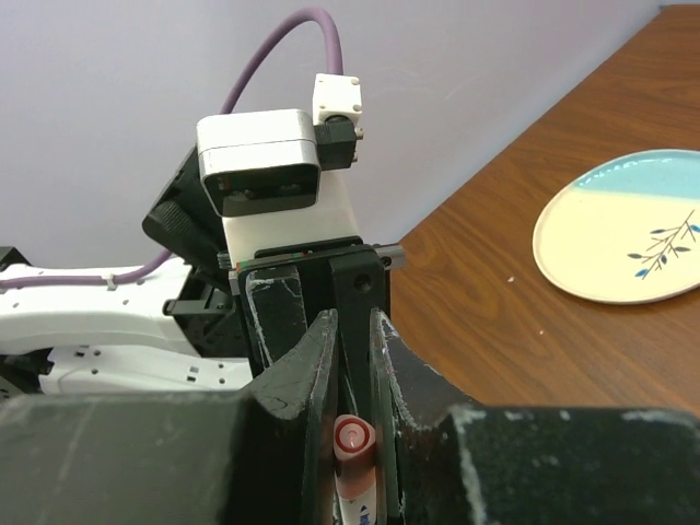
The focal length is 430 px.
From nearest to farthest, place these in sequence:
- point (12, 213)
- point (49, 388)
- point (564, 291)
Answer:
point (49, 388) < point (564, 291) < point (12, 213)

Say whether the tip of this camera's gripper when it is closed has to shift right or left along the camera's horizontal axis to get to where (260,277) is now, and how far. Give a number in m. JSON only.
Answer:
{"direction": "left", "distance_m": 0.038}

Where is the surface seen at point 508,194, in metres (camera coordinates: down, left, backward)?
(-0.110, -0.218, -0.626)

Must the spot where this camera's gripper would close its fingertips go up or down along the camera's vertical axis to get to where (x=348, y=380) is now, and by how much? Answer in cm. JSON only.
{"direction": "down", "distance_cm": 2.8}

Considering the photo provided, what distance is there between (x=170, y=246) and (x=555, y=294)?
0.40 m

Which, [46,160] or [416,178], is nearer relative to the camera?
[46,160]

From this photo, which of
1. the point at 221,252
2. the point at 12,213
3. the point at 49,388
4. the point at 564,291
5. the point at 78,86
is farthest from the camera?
the point at 12,213

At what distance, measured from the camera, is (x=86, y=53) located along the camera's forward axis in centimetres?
50.3

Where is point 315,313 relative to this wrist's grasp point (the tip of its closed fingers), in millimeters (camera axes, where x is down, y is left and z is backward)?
(2, 18, -41)

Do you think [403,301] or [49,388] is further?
[403,301]

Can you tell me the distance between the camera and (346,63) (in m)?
0.60

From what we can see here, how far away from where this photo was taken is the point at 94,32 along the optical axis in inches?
19.52

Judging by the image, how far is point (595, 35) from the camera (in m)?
0.68

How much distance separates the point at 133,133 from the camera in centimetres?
55.8

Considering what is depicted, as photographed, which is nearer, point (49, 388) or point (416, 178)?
point (49, 388)

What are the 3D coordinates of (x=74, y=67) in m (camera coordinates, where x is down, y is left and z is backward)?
(-0.241, 0.338, -0.506)

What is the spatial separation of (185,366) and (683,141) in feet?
1.99

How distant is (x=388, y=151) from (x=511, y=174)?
190 mm

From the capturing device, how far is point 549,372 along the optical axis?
1.406 feet

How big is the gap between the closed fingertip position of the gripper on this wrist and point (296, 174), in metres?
0.06

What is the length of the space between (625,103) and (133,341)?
669 mm

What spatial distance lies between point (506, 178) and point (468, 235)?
11.2cm

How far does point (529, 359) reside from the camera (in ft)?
1.48

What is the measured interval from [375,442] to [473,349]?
1.381 ft

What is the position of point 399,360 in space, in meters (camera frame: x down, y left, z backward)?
(0.021, -0.009, -0.098)

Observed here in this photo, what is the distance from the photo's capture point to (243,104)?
0.58 meters

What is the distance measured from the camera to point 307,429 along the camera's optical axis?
0.06 metres
